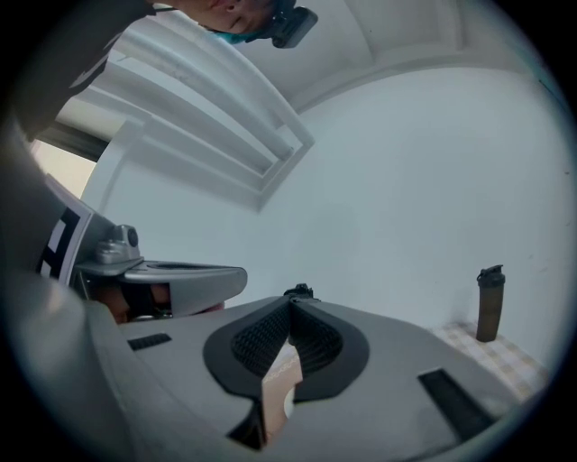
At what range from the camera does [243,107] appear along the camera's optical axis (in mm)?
633

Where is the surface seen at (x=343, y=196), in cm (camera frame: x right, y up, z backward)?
(28.2, 17.3, -67.9)

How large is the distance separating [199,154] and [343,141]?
0.945 m

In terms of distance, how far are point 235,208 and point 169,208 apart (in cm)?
42.6

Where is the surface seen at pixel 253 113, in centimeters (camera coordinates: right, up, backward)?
(-22.4, 72.8, -69.1)

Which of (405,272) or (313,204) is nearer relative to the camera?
(405,272)

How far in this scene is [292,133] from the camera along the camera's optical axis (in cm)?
106.9

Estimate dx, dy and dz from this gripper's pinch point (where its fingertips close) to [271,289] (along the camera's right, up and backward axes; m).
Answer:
(-0.106, -0.331, -0.719)

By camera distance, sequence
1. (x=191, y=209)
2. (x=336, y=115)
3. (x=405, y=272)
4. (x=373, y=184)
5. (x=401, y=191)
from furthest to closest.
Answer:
(x=336, y=115)
(x=191, y=209)
(x=373, y=184)
(x=401, y=191)
(x=405, y=272)

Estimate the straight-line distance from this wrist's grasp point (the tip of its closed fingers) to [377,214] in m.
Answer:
0.620

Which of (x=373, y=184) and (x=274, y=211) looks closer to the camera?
(x=373, y=184)

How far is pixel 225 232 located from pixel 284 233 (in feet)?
1.237

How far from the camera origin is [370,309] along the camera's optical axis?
0.482m

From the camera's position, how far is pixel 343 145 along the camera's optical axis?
73.7 cm

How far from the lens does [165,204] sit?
21.94 inches

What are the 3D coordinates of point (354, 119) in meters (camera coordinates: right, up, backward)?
(0.440, 0.739, -0.720)

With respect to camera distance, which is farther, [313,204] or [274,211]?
[274,211]

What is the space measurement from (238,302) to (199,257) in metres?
0.369

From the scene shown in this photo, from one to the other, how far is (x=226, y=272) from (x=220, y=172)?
975mm

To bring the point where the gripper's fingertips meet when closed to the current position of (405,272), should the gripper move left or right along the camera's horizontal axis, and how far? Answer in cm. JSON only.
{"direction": "right", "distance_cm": 47.2}

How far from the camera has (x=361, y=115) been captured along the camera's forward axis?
692mm

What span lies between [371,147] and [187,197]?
1074 millimetres

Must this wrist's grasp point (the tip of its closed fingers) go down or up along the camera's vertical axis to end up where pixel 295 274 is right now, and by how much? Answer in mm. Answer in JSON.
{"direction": "down", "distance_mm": 205}

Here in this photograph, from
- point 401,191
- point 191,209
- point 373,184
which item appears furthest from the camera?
point 191,209

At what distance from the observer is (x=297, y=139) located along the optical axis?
1015mm

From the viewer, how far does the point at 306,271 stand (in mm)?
711

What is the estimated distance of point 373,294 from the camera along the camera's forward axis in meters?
0.492
